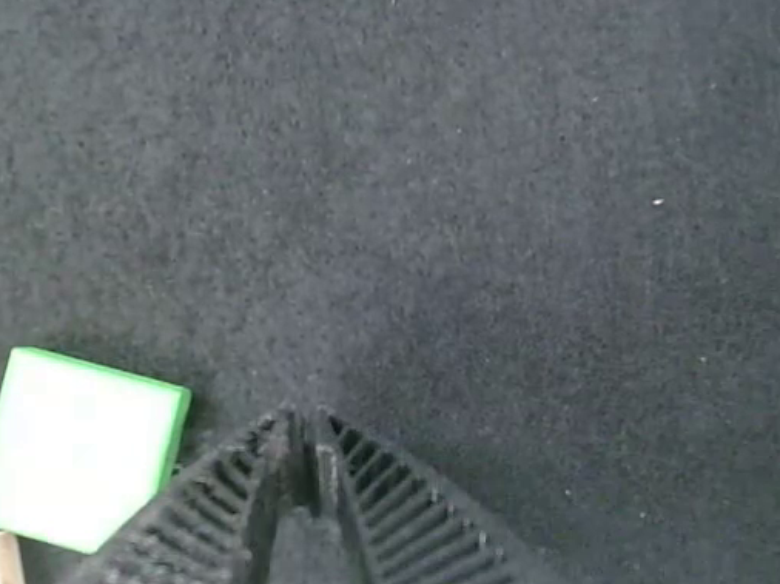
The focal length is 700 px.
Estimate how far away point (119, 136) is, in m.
0.146
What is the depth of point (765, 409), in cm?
13.6
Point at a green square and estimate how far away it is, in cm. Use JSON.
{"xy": [77, 446], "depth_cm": 13.7}
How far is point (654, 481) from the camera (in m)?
0.137
